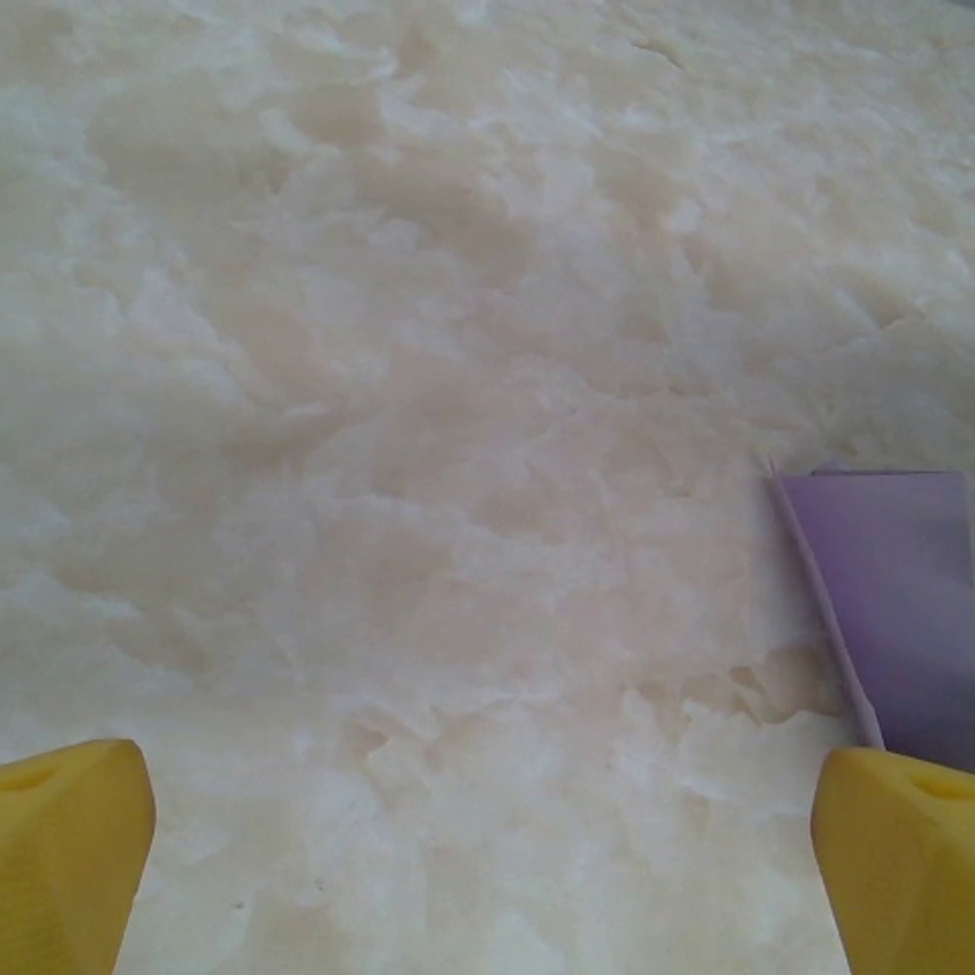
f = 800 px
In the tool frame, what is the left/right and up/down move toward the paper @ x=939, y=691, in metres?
Shift 0.170 metres right and 0.124 metres down.
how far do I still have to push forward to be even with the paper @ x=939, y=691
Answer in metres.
Looks like 0.165 metres.
